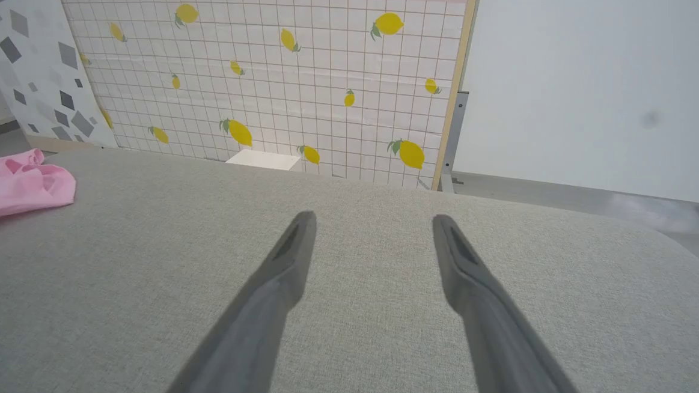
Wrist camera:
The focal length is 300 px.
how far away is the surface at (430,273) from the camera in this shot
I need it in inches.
11.5in
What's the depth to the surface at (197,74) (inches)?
37.8in
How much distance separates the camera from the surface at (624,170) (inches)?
37.1in
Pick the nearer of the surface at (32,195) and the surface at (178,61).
the surface at (32,195)
